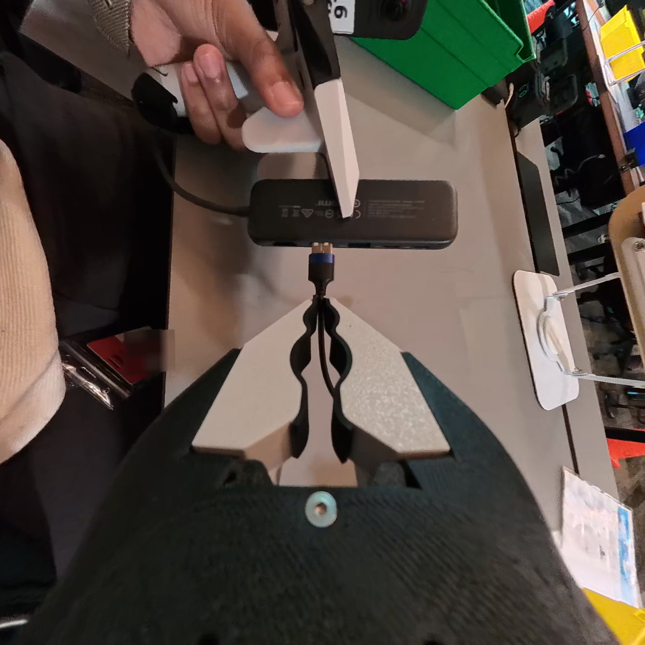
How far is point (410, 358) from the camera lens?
9.1cm

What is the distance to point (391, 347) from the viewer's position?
97 mm

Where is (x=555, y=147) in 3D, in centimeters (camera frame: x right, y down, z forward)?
(177.9, -133.7, 206.9)

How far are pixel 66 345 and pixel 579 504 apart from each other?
698 millimetres

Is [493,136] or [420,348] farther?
[493,136]

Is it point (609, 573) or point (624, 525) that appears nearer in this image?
point (609, 573)

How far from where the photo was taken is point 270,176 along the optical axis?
23.6cm

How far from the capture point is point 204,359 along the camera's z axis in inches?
7.24

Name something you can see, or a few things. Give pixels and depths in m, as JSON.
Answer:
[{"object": "green bin", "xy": [436, 52], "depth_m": 0.341}, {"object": "grey table", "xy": [419, 296], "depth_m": 0.313}, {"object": "hub", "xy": [401, 213], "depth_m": 0.153}]

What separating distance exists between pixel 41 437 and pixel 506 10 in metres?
0.720

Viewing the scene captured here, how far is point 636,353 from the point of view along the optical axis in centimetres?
324.5

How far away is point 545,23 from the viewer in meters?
1.534

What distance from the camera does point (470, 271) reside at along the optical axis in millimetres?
380

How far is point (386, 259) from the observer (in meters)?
0.295

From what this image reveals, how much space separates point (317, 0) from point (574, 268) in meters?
3.583

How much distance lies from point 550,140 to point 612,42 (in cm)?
46.0

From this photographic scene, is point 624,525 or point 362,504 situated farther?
point 624,525

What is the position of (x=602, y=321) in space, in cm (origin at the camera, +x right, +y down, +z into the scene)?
(298.8, -0.5, 288.8)
